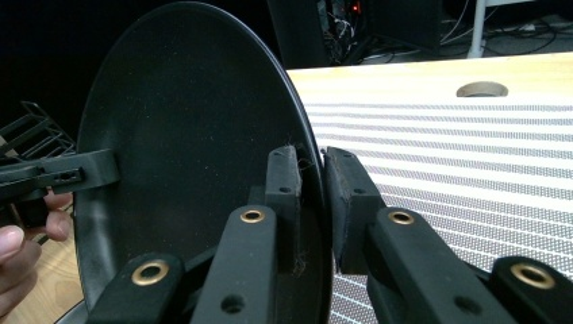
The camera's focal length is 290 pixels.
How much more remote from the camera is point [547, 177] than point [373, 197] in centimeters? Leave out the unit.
15.7
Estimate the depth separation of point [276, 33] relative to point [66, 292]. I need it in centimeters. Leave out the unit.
107.7
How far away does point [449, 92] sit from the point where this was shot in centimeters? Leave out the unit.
35.1
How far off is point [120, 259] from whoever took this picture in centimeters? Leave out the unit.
20.2
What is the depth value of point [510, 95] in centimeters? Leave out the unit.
31.5
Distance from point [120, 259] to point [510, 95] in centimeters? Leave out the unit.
40.0
